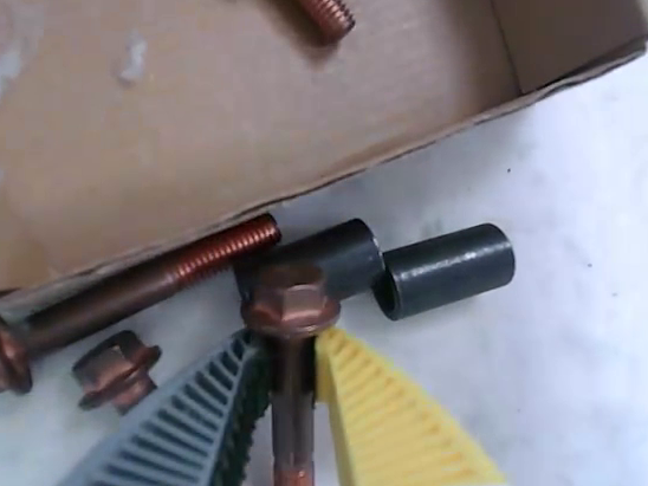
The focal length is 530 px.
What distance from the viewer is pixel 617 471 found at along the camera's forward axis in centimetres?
16.8

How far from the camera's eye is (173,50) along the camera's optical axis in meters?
0.148

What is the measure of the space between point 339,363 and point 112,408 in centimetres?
6.5

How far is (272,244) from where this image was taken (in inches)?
5.77

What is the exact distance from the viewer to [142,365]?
0.131m

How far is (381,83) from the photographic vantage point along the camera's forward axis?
0.160 m

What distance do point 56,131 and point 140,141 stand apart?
2.1 cm

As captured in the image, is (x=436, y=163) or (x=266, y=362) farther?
(x=436, y=163)

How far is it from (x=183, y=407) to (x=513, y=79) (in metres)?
0.138

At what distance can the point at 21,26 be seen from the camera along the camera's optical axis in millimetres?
139

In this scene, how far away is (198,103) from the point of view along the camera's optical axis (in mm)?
148

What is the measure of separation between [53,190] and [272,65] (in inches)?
2.71

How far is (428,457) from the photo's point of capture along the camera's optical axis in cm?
8.6

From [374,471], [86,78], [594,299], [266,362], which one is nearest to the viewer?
[374,471]

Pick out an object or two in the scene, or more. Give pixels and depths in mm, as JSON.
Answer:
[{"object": "box", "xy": [168, 102], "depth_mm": 146}, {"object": "copper bolt", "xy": [287, 303], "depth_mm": 114}, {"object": "black sleeve", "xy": [338, 259], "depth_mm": 143}, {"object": "long loose bolt", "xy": [109, 298], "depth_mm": 134}]

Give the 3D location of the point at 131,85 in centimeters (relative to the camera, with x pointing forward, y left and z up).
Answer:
(14.5, 5.2, 4.3)

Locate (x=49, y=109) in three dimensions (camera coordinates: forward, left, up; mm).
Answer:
(140, 73, 35)
